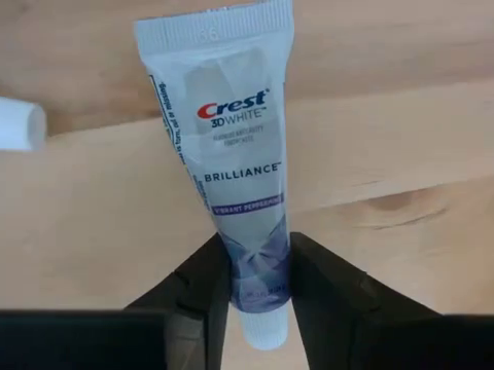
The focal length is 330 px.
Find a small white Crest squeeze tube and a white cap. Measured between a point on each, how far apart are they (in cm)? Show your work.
Small white Crest squeeze tube: pixel (221, 144), depth ≈ 7.6 cm
White cap: pixel (265, 328), depth ≈ 10.6 cm
Difference in the image plane ≈ 5.6 cm
Depth difference = 10.6 − 7.6 = 3.0 cm
Distance = √(difference in the image plane² + depth difference²) = √(5.6² + 3.0²) = 6.4 cm
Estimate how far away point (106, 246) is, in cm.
13.1
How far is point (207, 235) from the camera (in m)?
0.14
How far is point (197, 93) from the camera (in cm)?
7.1
